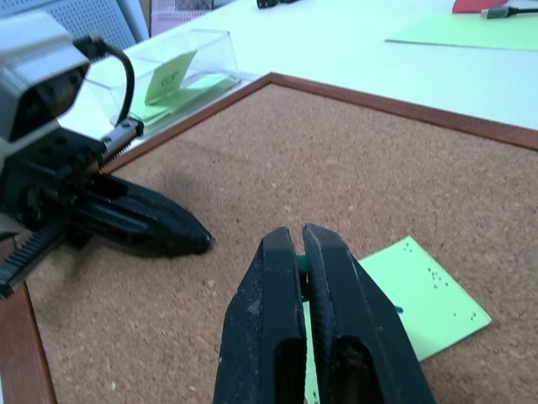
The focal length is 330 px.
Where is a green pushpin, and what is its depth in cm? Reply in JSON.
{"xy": [301, 265], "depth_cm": 8.2}
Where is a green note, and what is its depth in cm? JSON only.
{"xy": [411, 294], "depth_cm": 13.9}
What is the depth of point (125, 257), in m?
0.191
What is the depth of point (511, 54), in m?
0.302
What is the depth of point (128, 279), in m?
0.178
